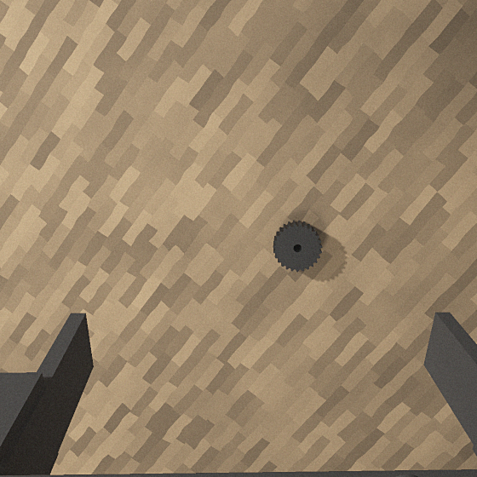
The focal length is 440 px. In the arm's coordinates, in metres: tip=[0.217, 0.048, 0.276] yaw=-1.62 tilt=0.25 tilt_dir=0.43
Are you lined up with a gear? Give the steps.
Gear: at (298, 253)
Where the gripper would land: (271, 228)
Gap right in the picture ≈ 0.018 m
Gap up in the picture ≈ -0.012 m
Picture right, in the arm's axes = (cos(yaw), sin(yaw)) = (cos(-1.62), sin(-1.62)) = (-0.049, -0.999)
Picture up, in the arm's axes = (-sin(yaw), cos(yaw)) = (0.999, -0.049)
Move = gap right × picture right + gap up × picture up = 0.018 × (-0.049, -0.999) + (-0.012) × (0.999, -0.049) = (-0.013, -0.017) m
New position = tip + move = (0.217, 0.048) + (-0.013, -0.017) = (0.204, 0.031) m
Length of the move = √((-0.013)² + (-0.017)²) = 0.021 m
Lined up (within 0.02 m)? 0.021 ≥ 0.02, so no
